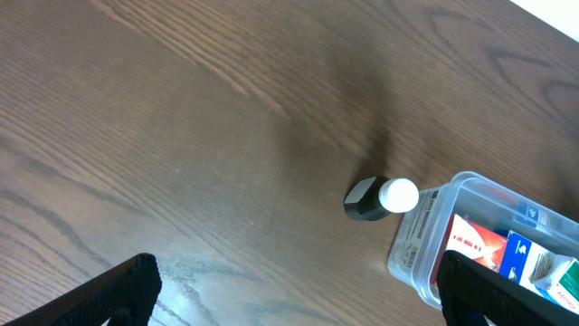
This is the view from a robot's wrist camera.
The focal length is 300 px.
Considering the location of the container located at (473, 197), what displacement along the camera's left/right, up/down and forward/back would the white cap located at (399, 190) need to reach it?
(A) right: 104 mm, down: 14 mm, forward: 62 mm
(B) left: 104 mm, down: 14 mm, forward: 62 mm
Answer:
A
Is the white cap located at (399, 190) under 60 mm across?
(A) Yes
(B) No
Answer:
A
